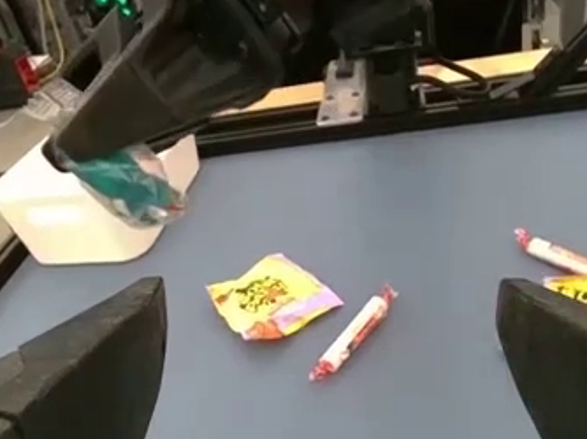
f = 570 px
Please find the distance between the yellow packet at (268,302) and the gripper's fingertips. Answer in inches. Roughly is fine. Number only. 12
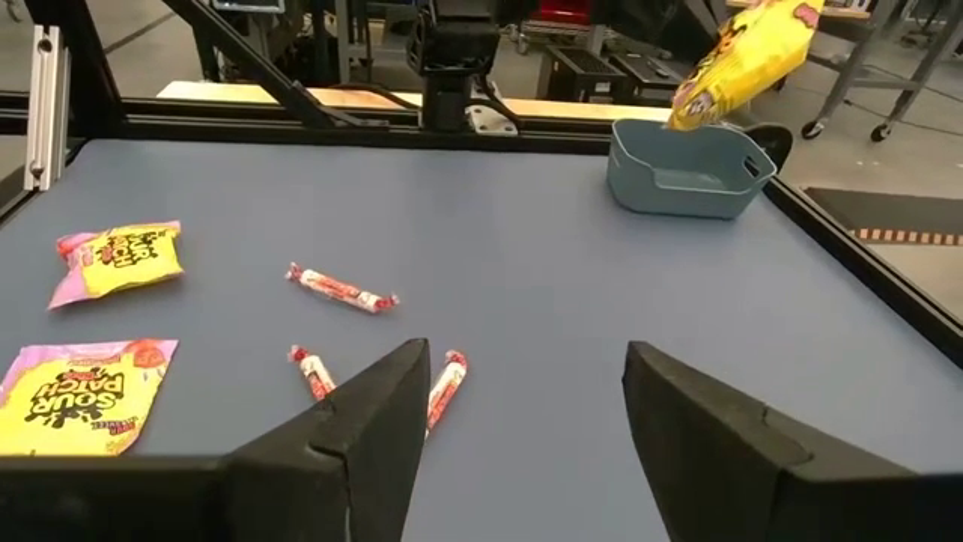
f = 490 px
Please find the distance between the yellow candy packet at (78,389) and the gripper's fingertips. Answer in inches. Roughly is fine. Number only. 11
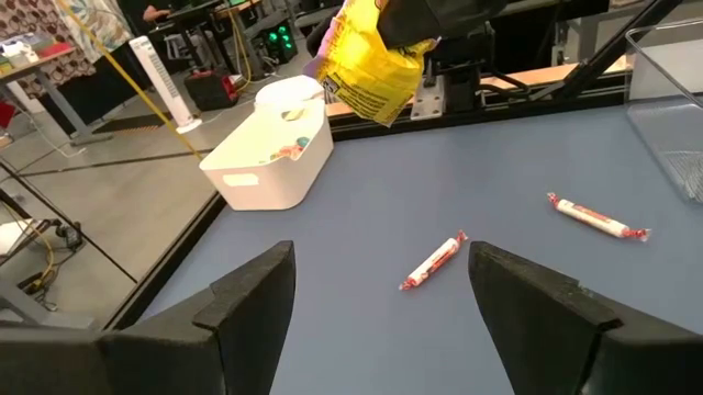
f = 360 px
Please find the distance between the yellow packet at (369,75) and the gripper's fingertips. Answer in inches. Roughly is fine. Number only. 4
